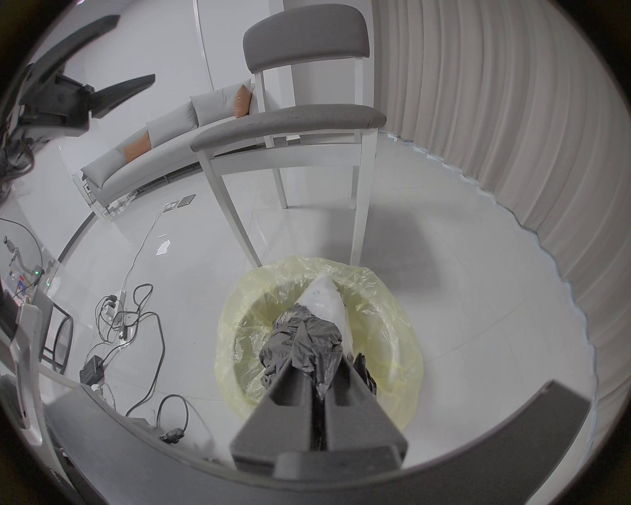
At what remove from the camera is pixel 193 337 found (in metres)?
0.429

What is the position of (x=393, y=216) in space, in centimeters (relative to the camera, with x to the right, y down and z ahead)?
(35.3, -16.3, 71.6)

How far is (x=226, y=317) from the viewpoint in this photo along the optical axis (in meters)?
0.230

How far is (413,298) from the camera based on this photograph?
0.459 meters

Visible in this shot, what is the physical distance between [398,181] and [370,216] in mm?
435

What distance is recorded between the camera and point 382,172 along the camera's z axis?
1.031m

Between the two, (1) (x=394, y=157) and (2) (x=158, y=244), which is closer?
(2) (x=158, y=244)

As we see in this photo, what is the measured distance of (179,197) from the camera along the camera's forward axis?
112.7 cm

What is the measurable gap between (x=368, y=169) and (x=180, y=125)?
237.8 centimetres

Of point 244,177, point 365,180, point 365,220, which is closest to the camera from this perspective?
point 365,180

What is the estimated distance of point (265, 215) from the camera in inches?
31.44

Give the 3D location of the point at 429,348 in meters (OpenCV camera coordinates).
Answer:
(0.300, 0.253, 0.361)

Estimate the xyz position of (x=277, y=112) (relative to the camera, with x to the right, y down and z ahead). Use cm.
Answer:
(-6.5, -23.7, 23.6)

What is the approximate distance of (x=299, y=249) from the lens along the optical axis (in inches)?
24.93

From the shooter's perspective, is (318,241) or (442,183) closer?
(318,241)

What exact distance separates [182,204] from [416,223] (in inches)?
58.16

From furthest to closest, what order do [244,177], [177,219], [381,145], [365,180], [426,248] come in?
[381,145] > [244,177] > [177,219] > [426,248] > [365,180]

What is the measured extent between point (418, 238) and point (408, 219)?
12.7 centimetres

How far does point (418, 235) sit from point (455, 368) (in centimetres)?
48.8

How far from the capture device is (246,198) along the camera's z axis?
93.7cm

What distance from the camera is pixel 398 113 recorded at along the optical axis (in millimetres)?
1429

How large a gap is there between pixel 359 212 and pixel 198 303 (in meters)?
0.584
